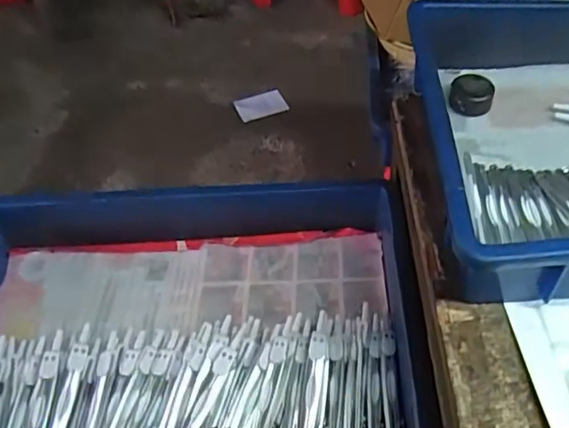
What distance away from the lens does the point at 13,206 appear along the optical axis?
0.620 meters

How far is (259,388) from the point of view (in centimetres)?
49.4

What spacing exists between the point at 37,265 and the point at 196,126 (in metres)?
1.187

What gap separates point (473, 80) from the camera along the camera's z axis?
46.6 cm

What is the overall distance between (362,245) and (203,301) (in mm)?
176

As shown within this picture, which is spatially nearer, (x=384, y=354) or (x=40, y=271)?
(x=384, y=354)

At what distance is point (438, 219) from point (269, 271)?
0.814 feet

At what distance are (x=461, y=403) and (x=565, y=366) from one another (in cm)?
6.9

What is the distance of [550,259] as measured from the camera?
29.9cm

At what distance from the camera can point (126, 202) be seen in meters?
0.607

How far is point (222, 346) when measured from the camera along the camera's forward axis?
0.511 m

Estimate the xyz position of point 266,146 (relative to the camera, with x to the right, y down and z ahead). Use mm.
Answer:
(-43, -184, 1532)

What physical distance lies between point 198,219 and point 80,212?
0.120 metres

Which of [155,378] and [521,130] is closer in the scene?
[521,130]

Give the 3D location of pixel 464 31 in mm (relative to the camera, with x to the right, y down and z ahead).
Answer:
(166, -168, 489)

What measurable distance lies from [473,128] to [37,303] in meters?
0.471

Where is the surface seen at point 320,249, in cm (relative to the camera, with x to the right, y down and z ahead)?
(4.1, 3.8, 61.9)

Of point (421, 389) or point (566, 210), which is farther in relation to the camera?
point (421, 389)

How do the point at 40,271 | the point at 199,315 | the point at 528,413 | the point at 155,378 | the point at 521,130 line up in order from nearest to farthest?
the point at 528,413
the point at 521,130
the point at 155,378
the point at 199,315
the point at 40,271

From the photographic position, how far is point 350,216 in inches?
23.76

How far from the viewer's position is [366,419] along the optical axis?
47.7 cm

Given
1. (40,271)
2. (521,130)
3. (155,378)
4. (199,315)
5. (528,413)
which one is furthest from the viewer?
(40,271)

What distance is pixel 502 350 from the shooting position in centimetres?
34.0
